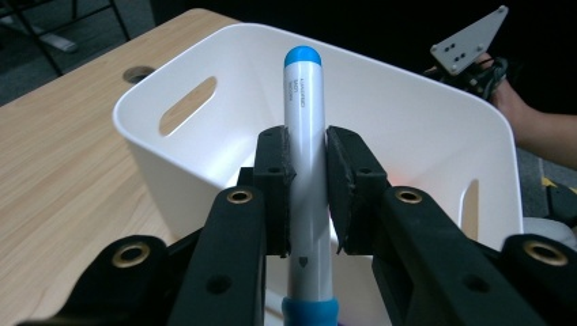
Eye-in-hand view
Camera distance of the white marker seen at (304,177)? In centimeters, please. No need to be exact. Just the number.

11

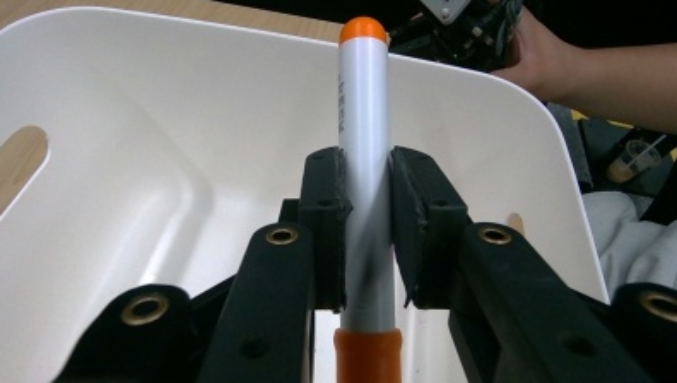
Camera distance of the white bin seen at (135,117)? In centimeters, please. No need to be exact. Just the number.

23

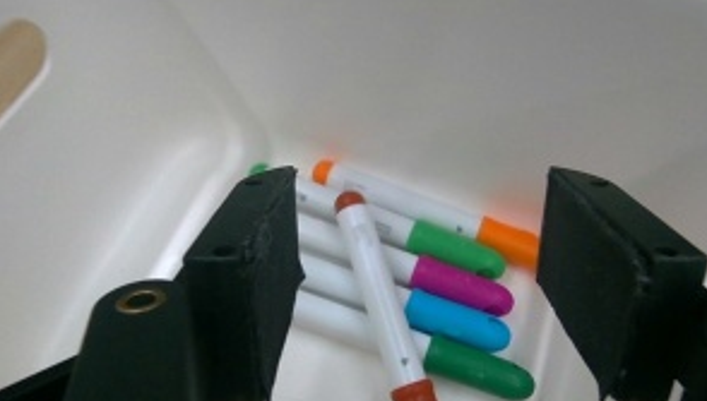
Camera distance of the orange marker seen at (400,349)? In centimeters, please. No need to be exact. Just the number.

22

